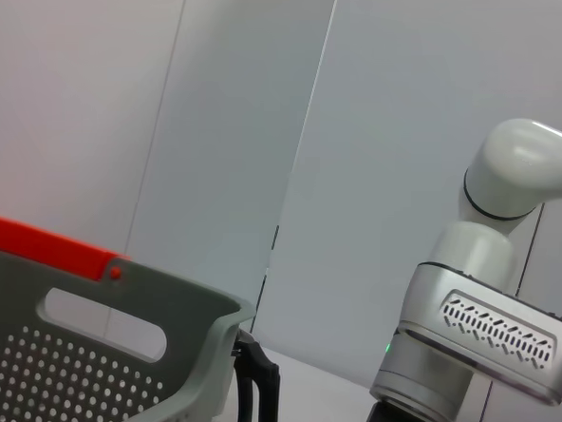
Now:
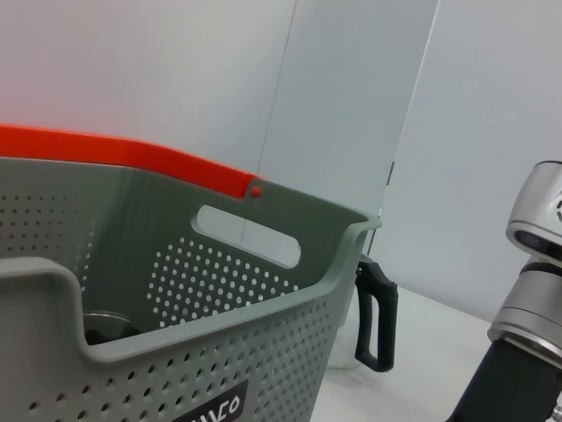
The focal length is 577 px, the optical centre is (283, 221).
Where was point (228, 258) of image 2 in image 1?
[80, 350]
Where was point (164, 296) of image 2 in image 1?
[2, 397]
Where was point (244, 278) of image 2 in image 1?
[99, 374]
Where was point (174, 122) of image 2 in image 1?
[24, 189]
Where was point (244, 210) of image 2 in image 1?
[101, 294]
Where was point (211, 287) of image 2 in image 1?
[59, 386]
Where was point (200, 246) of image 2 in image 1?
[47, 337]
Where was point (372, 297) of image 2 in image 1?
[252, 382]
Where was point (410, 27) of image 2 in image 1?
[291, 94]
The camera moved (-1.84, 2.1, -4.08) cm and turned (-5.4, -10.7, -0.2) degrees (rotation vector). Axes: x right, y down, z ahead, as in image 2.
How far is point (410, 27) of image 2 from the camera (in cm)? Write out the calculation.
In image 1: (291, 94)
Lens distortion: small
Corrected for the turn = (291, 94) rotated by (5.4, 10.7, 0.2) degrees = (403, 32)
Disparity in x = 403 - 410 = -7 px, too small to triangulate
Depth by eye ≈ 90.9 cm
